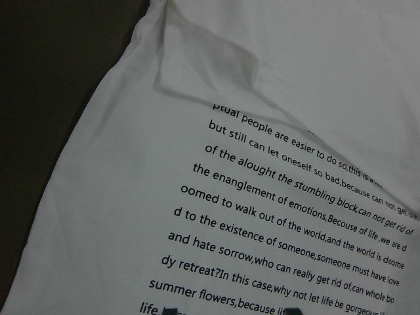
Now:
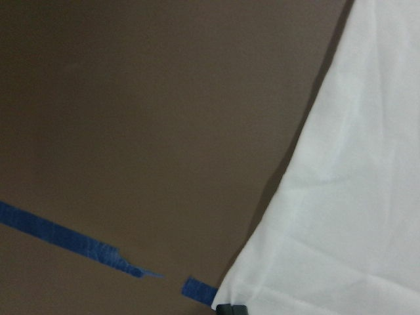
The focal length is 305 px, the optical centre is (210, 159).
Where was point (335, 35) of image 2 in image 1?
[31, 222]
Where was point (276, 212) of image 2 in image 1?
out of view
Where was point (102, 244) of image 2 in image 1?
out of view
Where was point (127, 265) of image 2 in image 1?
out of view
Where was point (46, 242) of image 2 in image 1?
out of view
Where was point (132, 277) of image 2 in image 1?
out of view
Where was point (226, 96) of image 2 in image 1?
out of view
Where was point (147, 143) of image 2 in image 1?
out of view
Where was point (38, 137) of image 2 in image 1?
out of view
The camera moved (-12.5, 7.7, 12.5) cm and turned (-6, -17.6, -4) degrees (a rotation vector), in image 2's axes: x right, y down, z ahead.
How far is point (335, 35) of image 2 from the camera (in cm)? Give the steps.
Match in image 1: (31, 222)
Lens distortion: small
With the camera's turn undone = (31, 222) rotated by (6, 17.6, 4) degrees = (140, 176)
Parallax in x = 140 - 335 = -195 px
Pixels from centre = 140 - 210 = -70 px
Depth = (focal length * move right - pixels from centre * move ahead) / parallax = (305 * (-12.5) - (-70) * 12.5) / (-195) = (-3812.5 - (-875)) / (-195) = -2937.5 / (-195) = 15.1 cm
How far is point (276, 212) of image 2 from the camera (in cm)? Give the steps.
Match in image 1: out of view, so can't triangulate
Depth ~ 15.4 cm
